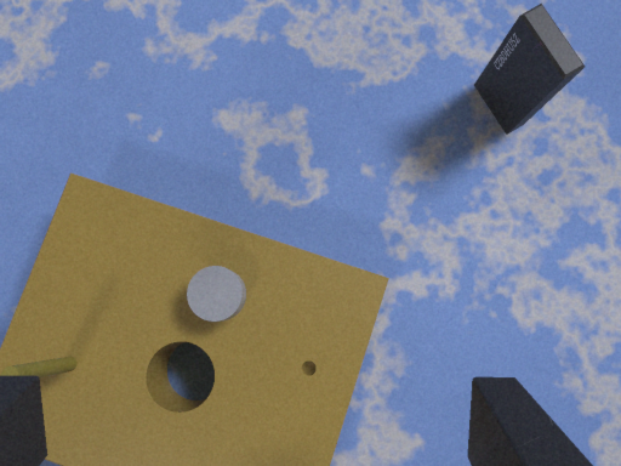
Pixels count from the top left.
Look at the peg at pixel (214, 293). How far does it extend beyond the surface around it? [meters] 0.010
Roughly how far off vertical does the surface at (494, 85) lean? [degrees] 0
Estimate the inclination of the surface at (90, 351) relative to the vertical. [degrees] 90
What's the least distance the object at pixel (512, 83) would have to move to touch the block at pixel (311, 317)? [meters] 0.070
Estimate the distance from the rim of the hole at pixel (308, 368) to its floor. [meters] 0.003
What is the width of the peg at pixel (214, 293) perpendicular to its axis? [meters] 0.016
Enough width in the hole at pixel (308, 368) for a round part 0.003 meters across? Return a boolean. true
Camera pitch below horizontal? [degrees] 82
